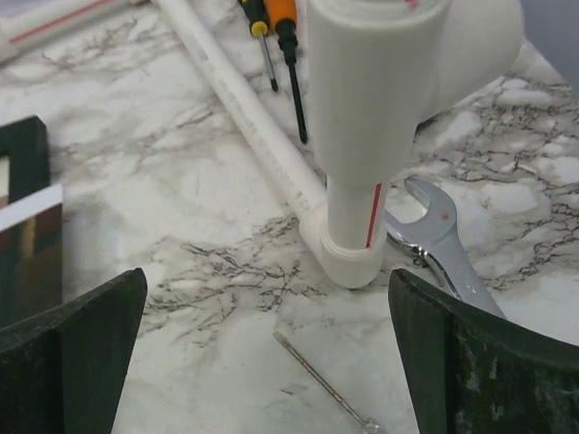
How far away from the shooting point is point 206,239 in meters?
0.267

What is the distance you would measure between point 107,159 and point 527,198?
0.297 metres

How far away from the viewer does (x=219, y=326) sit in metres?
0.236

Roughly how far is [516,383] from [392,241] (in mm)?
185

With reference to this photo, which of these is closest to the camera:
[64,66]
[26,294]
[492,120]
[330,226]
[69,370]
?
[69,370]

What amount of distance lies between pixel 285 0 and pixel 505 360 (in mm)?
356

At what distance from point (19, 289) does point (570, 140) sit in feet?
1.200

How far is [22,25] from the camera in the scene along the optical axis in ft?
1.246

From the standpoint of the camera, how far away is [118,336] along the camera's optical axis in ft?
0.409

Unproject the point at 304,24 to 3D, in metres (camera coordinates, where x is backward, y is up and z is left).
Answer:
(-0.368, 0.172, -0.013)

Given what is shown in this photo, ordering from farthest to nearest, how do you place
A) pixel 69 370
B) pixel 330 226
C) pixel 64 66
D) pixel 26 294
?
pixel 64 66, pixel 26 294, pixel 330 226, pixel 69 370

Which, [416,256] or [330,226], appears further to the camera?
[416,256]

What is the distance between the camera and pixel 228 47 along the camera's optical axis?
14.37 inches

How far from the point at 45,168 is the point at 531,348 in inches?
12.89

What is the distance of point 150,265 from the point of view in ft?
0.858

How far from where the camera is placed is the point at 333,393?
0.209m

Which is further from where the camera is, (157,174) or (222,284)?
(157,174)

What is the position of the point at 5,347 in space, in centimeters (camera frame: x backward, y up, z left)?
(-7.9, -2.6, 5.7)

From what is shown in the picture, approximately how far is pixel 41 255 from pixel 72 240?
3.4cm

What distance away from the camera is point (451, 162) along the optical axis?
10.96 inches

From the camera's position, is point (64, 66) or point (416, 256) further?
point (64, 66)

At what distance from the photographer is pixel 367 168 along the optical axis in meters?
0.133

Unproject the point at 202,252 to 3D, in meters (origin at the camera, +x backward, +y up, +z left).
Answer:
(-0.262, -0.023, 0.056)
